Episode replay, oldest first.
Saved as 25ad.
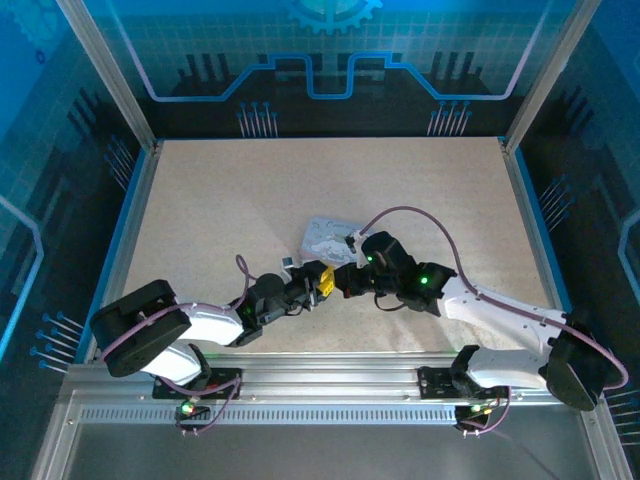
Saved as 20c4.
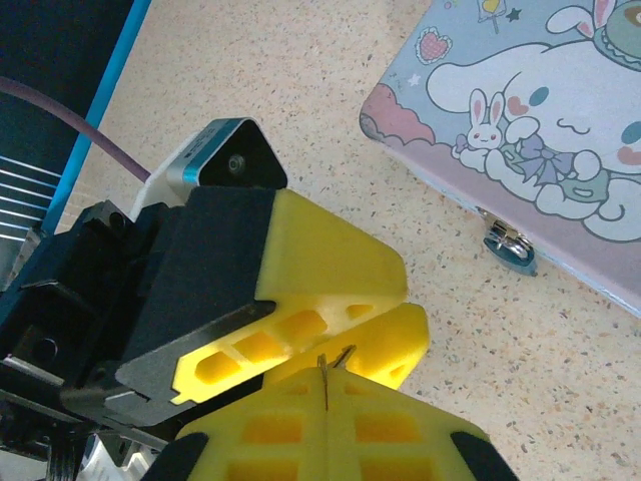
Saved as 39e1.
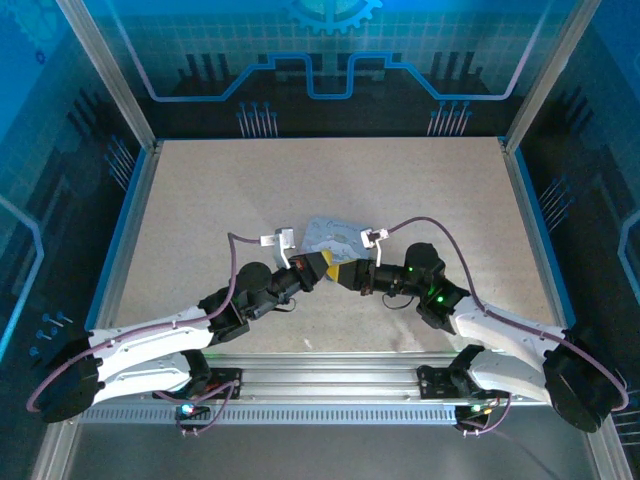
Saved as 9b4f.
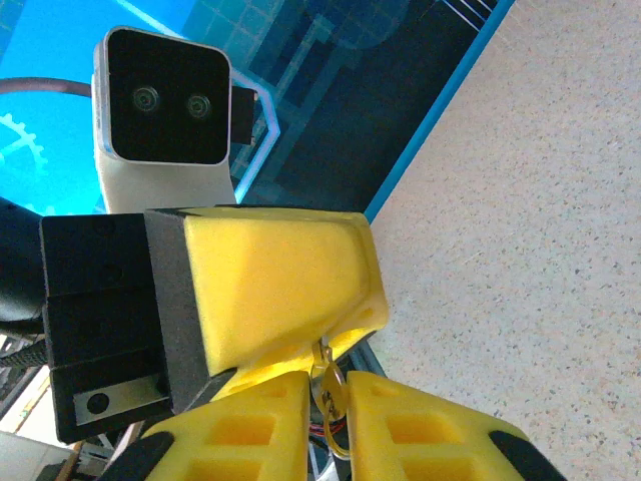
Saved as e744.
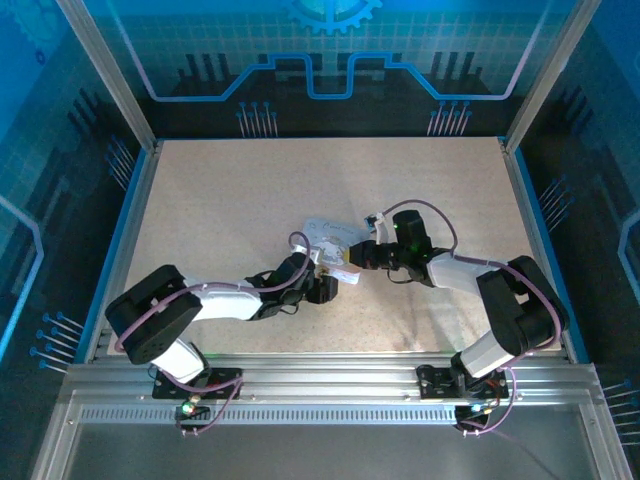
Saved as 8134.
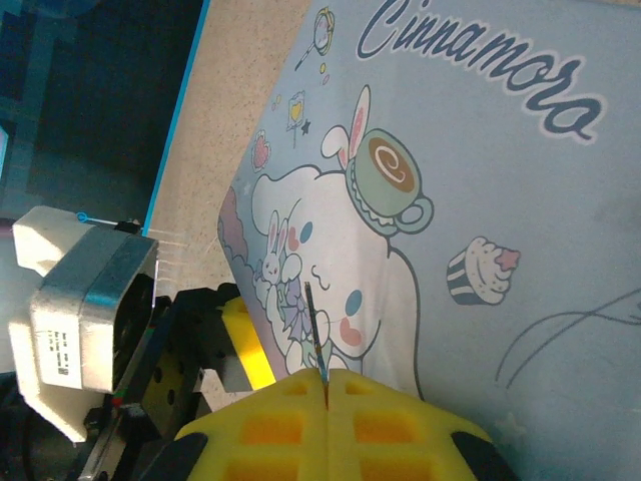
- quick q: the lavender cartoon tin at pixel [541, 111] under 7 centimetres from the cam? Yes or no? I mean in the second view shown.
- no
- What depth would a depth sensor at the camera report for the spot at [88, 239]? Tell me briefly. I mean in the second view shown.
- Roughly 11.3 centimetres.
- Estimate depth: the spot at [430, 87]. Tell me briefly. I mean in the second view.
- It's 17.7 centimetres away.
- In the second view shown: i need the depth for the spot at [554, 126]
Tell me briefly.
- Roughly 14.5 centimetres from the viewpoint.
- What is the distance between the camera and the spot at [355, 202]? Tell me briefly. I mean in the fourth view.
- The camera is 74.2 centimetres from the spot at [355, 202].
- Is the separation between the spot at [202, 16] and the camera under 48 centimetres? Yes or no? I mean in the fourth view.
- no
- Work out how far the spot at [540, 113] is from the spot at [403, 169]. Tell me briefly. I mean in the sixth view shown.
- Straight line: 3.3 centimetres.
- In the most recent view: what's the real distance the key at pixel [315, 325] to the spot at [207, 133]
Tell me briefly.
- Around 40.8 centimetres, point to point.
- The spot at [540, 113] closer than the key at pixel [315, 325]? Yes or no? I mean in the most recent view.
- yes
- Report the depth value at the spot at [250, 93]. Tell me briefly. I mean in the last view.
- The camera is 38.6 centimetres from the spot at [250, 93].
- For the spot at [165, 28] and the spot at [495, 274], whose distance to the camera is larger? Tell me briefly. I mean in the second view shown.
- The more distant is the spot at [165, 28].
